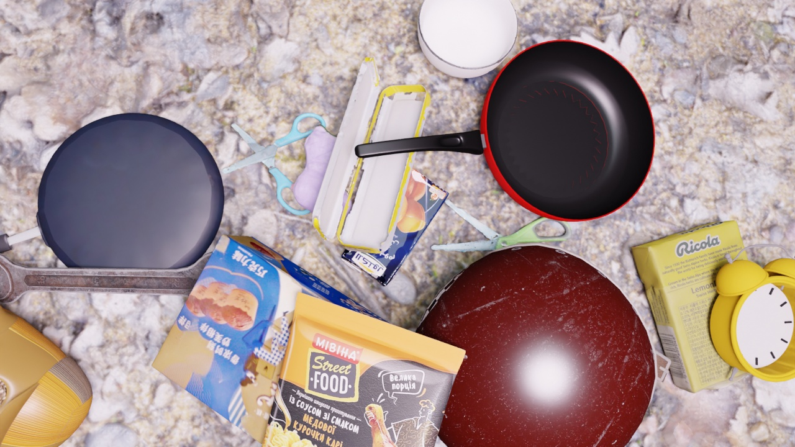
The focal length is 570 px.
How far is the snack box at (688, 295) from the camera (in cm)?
66.9
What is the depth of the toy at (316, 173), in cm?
64.3
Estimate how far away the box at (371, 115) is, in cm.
61.6
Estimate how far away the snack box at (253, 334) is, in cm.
57.3
